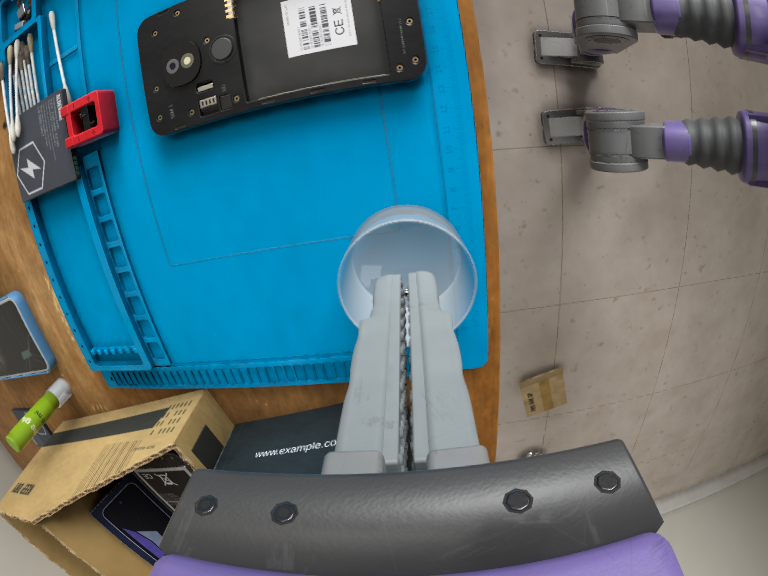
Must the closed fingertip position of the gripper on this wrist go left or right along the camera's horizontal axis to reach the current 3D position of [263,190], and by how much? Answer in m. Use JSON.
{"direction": "left", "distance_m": 0.072}

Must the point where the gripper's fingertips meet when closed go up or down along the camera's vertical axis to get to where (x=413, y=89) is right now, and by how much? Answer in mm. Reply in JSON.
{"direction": "up", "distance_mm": 94}

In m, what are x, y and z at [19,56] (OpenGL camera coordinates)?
(-0.249, 0.158, -0.142)

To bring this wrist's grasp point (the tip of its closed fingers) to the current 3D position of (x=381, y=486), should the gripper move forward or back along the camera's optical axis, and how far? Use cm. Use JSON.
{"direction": "back", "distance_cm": 11.1}

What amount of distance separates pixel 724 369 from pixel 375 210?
5.705 ft

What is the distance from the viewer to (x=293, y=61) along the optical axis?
0.513 feet

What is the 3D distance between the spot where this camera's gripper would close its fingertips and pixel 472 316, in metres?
0.062

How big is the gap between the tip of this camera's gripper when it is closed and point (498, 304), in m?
0.071

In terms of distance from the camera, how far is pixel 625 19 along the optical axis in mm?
366

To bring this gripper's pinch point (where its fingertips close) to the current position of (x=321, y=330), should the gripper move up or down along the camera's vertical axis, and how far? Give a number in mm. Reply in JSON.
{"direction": "down", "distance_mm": 24}

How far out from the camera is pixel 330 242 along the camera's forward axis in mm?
199

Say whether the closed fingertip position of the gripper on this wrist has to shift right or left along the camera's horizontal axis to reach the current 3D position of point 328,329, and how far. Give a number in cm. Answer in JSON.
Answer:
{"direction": "left", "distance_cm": 4.2}

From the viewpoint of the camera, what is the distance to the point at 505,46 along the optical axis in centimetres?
75.8

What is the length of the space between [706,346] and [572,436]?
0.634 meters

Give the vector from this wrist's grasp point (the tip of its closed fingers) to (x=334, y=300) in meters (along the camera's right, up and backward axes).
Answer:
(-0.037, -0.006, -0.045)

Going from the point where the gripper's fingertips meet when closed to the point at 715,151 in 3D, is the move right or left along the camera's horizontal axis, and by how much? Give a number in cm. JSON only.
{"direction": "right", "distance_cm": 43.3}

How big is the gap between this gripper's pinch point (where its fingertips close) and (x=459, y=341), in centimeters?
7.0

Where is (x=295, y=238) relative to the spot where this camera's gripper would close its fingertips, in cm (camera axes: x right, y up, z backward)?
(-5.6, 2.7, -3.0)

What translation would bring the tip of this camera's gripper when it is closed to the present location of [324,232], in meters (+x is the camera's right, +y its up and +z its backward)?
(-0.041, 0.030, -0.028)

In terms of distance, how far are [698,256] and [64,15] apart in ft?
4.772
